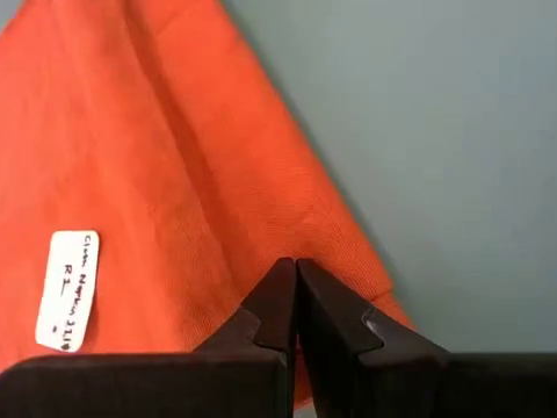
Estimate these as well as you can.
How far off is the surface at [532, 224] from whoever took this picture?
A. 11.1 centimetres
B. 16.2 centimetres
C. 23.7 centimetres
A
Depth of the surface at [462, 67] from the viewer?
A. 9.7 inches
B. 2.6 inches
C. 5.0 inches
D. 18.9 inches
C
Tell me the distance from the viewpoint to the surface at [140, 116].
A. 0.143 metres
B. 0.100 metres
A
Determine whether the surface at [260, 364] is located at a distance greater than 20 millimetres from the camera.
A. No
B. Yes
B
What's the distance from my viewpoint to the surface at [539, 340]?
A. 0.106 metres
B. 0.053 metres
A
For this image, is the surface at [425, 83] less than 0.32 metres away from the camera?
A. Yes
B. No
A
